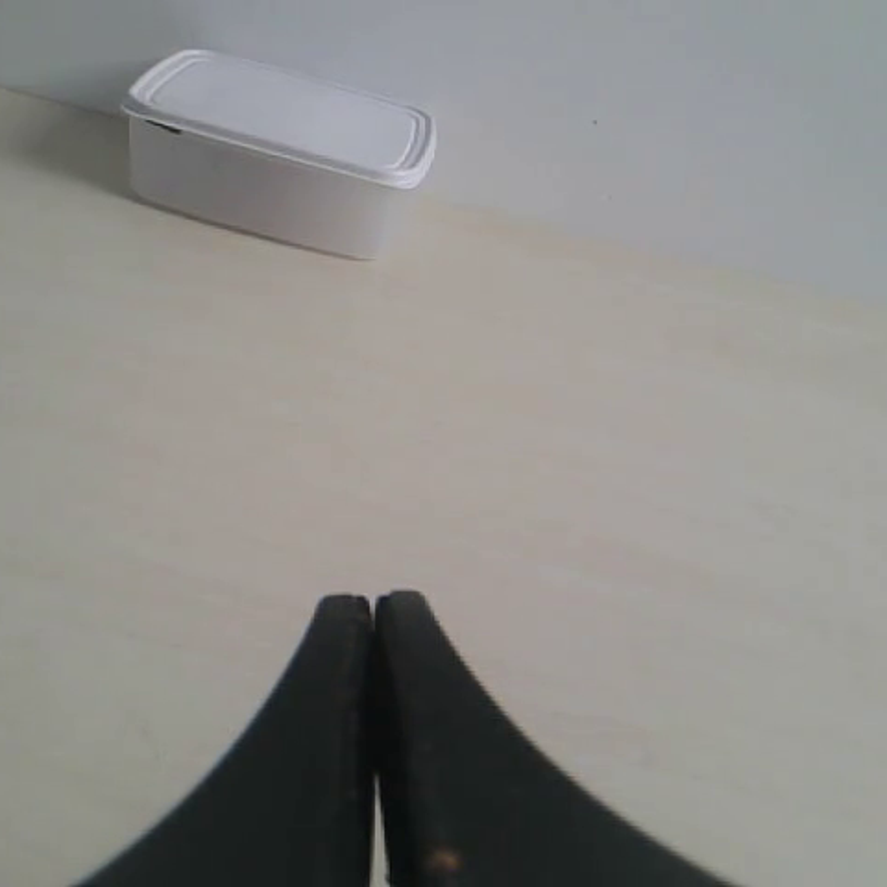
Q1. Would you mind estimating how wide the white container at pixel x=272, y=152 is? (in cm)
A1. 17.3

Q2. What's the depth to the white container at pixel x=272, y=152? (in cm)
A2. 53.2

